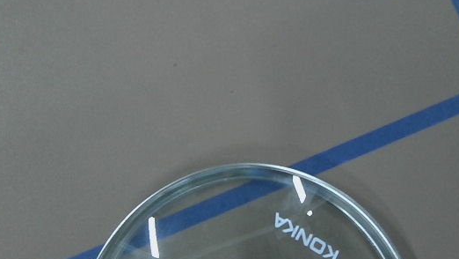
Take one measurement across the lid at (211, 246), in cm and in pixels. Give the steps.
Real span ≈ 15.2 cm
Endpoints: (105, 246), (392, 246)
Span in the image = 392 − 105 = 287 px
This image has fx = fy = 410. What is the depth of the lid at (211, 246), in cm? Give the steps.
Distance = focal length × real span ÷ span in the image = 410 × 15.2 ÷ 287 = 21.7 cm
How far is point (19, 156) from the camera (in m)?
0.23
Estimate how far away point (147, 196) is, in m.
0.23
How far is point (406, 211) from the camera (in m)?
0.22
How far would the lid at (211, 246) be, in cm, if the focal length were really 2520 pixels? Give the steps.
Distance = focal length × real span ÷ span in the image = 2520 × 15.2 ÷ 287 = 133.5 cm
